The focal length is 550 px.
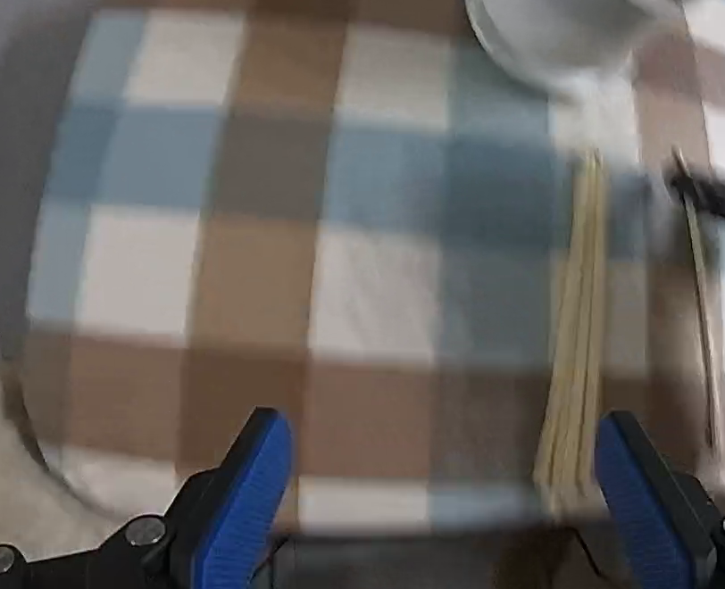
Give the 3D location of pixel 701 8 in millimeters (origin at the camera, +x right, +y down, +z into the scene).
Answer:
(267, -235, 340)

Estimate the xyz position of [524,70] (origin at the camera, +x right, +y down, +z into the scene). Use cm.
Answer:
(9.1, -13.0, 29.0)

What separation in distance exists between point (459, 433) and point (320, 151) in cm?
16.4

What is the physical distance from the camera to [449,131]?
0.973ft

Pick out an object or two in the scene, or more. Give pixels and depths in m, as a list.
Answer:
- cloth [265, 124]: 0.288 m
- single chopstick [707, 329]: 0.292 m

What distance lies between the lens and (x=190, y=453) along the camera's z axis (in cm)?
25.5

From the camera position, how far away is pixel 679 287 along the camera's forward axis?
29.5cm

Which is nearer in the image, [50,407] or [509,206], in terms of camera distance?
[50,407]

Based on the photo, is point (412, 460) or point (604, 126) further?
point (604, 126)

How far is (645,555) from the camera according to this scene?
7.9 centimetres

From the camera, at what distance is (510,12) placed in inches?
10.26

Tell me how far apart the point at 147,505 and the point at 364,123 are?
231 millimetres

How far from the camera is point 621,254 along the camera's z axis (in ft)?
0.965

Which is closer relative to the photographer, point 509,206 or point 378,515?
point 378,515

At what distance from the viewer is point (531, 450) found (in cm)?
27.1

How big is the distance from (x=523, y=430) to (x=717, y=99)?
0.282m

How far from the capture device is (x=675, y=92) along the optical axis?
32.0cm

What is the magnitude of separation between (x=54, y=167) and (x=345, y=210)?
17.1 centimetres
